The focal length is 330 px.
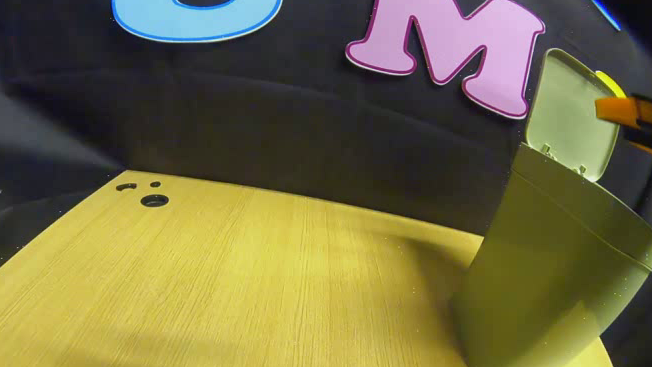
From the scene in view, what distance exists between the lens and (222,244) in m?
0.46

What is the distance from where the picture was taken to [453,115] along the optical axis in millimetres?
552

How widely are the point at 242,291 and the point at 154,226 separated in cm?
21.6

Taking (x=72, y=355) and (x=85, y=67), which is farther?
(x=85, y=67)

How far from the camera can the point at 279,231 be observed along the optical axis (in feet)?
1.78

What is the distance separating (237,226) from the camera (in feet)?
1.72

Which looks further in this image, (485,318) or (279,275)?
(279,275)

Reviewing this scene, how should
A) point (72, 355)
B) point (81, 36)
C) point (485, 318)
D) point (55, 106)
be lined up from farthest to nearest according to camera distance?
point (55, 106)
point (81, 36)
point (485, 318)
point (72, 355)

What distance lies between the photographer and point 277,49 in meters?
0.49

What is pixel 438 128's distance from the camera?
56.9 cm

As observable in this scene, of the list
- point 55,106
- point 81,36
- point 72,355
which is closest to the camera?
point 72,355

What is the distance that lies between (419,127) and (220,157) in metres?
0.39

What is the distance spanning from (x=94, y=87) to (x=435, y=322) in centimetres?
74.6

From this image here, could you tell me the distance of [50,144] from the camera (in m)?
0.51

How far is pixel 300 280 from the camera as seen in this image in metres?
0.42

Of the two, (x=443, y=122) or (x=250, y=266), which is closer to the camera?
(x=250, y=266)

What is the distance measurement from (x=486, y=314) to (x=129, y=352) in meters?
0.41

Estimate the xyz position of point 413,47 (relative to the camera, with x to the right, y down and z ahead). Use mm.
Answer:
(163, -266, 488)

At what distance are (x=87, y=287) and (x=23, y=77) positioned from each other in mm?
558

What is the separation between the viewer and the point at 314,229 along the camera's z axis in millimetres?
576

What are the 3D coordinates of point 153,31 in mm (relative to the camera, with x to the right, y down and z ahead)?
(-257, -323, 445)

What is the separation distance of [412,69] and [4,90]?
802 mm

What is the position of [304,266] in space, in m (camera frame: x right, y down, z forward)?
(-0.030, 0.138, 0.458)
